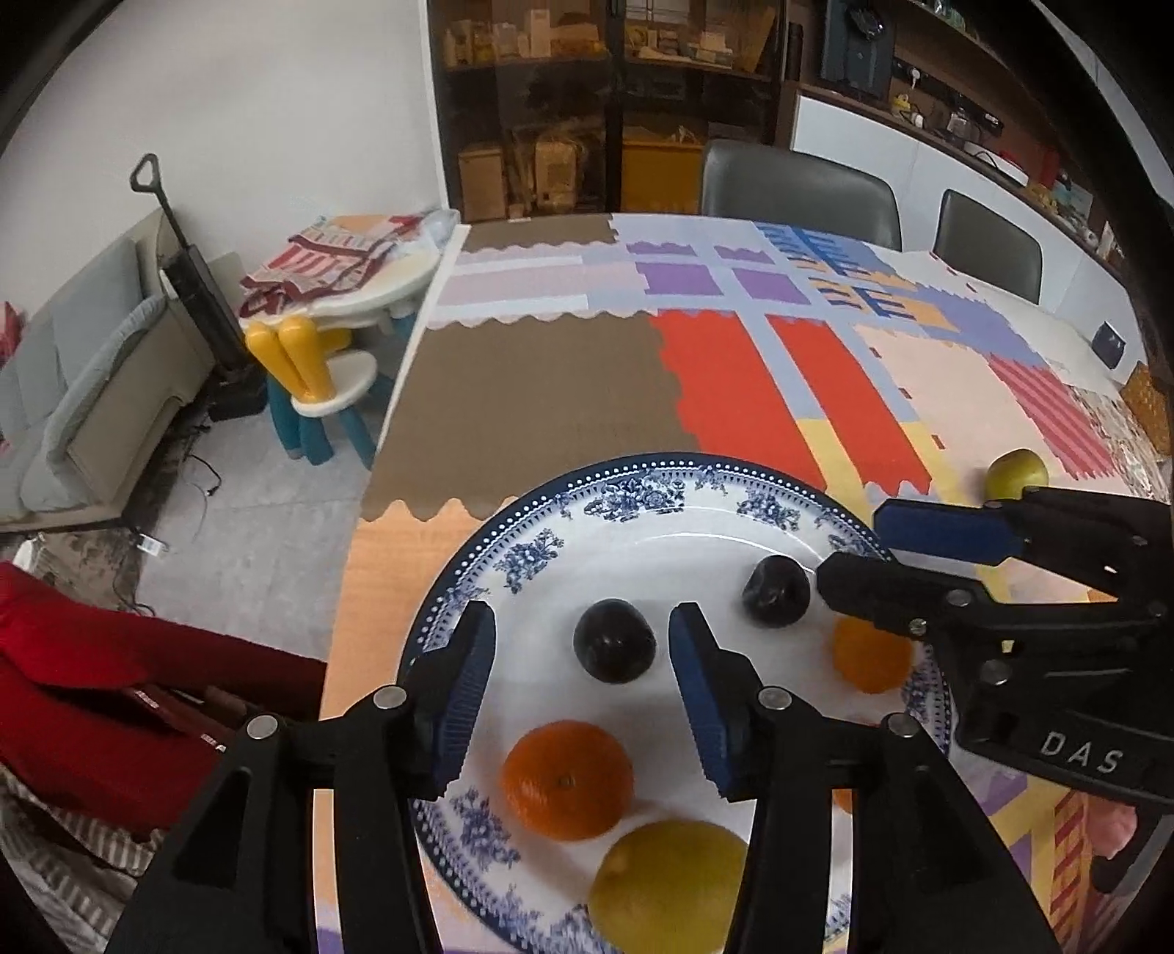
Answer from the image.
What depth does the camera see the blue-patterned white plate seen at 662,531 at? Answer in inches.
approx. 7.5 in

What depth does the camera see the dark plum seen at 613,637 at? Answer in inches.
approx. 5.7 in

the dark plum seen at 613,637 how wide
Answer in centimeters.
approx. 2.6 cm

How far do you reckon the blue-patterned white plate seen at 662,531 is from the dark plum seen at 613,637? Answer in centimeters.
approx. 6.2 cm

